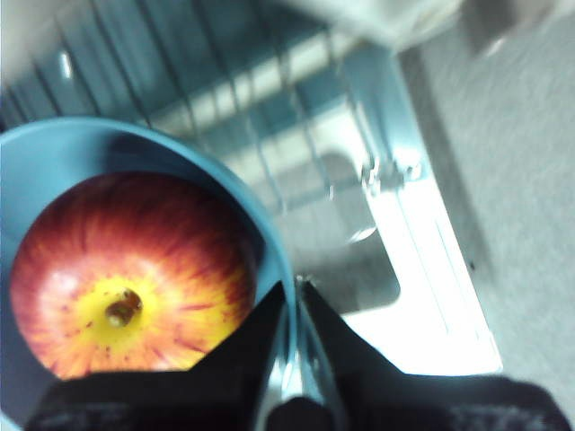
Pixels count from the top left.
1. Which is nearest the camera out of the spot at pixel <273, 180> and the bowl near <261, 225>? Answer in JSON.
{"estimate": "bowl near <261, 225>"}
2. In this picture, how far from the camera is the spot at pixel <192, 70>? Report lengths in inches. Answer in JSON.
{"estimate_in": 9.1}
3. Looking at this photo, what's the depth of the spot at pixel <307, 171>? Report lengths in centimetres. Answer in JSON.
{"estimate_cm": 25.2}
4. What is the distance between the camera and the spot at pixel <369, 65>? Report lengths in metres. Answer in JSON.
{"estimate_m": 0.196}
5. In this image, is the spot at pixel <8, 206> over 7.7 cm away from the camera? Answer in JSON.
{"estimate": true}
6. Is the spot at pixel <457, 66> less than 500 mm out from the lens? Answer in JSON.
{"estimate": true}
